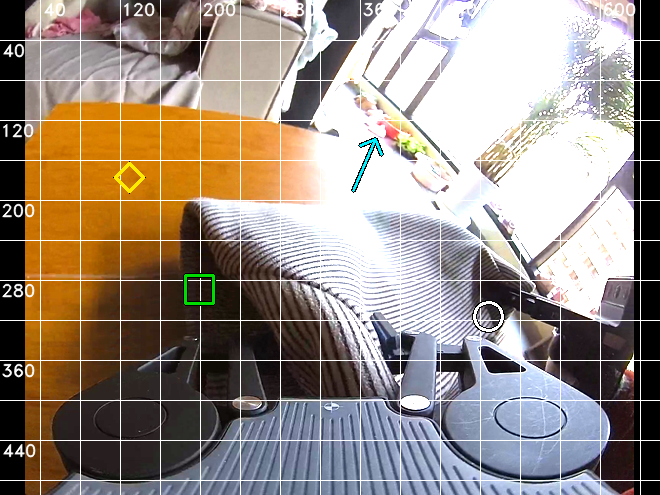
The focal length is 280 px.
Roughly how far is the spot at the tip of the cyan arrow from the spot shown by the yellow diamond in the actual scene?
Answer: 229.5 centimetres
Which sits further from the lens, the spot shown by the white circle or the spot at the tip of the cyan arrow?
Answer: The spot at the tip of the cyan arrow
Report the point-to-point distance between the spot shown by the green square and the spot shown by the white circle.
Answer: 20.5 centimetres
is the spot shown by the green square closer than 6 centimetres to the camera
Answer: No
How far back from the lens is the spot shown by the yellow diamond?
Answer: 20.5 centimetres
